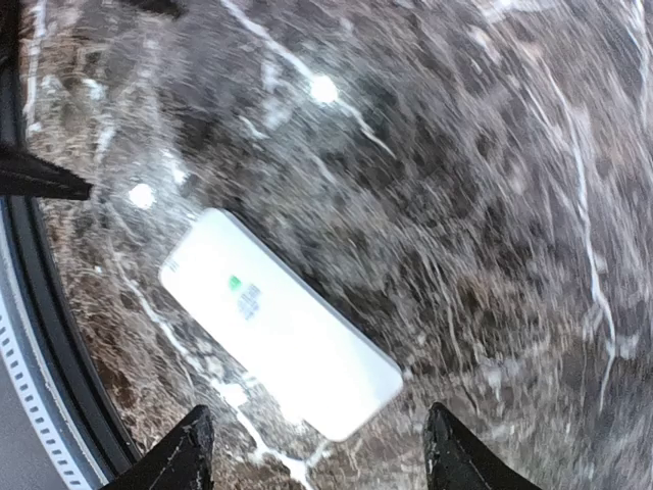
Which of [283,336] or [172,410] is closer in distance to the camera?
[283,336]

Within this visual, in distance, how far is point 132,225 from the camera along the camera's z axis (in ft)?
0.660

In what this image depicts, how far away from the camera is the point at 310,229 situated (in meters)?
0.187

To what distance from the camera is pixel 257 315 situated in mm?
173

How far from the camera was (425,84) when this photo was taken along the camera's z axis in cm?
17.7

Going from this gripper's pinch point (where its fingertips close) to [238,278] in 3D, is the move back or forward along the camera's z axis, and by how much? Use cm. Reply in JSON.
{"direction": "forward", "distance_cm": 8.0}

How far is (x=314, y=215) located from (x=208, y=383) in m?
0.120

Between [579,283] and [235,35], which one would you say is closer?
[579,283]

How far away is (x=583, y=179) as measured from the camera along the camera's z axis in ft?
0.543

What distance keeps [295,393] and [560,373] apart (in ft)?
0.526

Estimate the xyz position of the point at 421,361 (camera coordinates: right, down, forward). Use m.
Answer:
(0.058, 0.064, 0.180)

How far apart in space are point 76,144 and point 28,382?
0.677 feet

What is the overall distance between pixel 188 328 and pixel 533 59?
27.0 centimetres

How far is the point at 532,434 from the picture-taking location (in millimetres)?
170

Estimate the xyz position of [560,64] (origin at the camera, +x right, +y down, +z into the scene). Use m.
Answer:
(0.156, -0.115, 0.165)

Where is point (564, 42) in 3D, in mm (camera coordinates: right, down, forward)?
(164, -134, 164)

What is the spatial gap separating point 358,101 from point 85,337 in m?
0.241

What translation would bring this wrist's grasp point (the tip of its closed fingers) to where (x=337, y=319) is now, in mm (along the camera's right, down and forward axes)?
(10, -16, 75)

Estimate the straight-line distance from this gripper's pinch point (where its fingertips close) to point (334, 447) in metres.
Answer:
0.116

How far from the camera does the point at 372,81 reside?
181mm

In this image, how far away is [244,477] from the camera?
0.637ft

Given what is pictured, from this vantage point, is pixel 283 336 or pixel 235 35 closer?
pixel 283 336

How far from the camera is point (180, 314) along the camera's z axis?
0.197 meters

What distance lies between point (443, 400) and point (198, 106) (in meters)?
0.227

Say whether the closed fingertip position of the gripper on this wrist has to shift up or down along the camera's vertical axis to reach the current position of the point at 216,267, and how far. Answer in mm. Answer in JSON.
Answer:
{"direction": "up", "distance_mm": 40}
